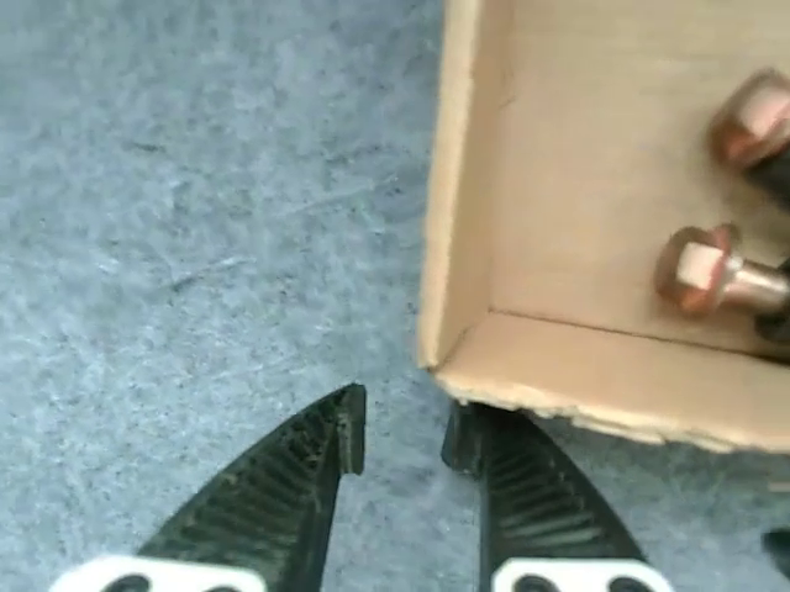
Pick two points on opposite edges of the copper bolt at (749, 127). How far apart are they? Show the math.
Real size ≈ 1.7 cm
Endpoints: (749, 78), (749, 165)
Size in the image = 165 - 78 = 87 px
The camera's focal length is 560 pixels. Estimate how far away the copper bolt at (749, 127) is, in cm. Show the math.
Depth = focal length * real size / size in the image = 560 * 1.7 / 87 = 10.9 cm
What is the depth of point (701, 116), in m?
0.119
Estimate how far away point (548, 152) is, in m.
0.127
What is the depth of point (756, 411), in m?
0.092
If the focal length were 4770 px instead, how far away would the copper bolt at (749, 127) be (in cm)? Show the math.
Depth = focal length * real size / size in the image = 4770 * 1.7 / 87 = 93.2 cm
